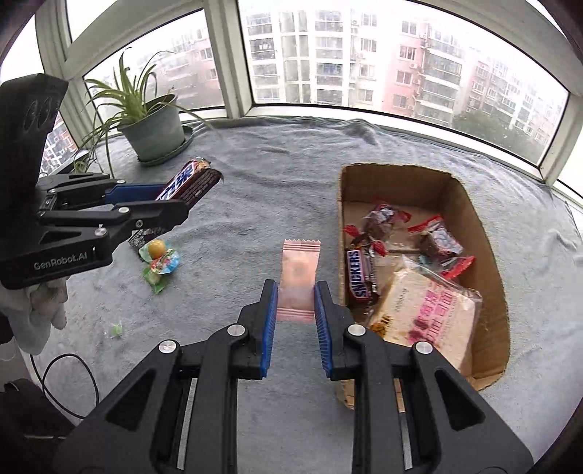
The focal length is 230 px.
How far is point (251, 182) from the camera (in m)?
0.347
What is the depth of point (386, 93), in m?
0.391
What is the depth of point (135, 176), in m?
0.405
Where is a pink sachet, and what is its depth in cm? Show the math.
Position in the image: (299, 275)
Endpoints: (294, 321), (302, 239)
Apparent size = √((302 - 294)² + (321 - 239)²) = 82 px
Physical size ≈ 5.0 cm
Depth = focal length × physical size / apparent size = 230 × 5.0 / 82 = 14.0 cm
